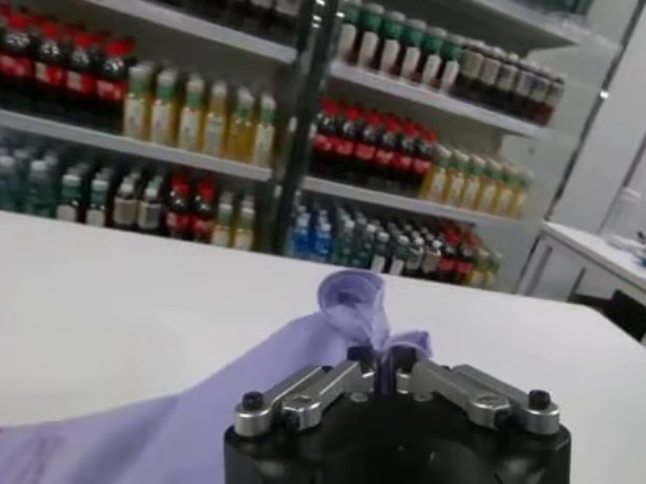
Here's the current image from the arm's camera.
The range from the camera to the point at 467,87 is 146 cm.
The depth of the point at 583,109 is 144 cm.
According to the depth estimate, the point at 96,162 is 148 cm from the camera.
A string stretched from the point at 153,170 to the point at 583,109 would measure 150 cm.
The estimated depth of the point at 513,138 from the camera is 180 cm.
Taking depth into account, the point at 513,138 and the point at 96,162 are 159 cm apart.
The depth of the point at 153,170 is 153 cm.
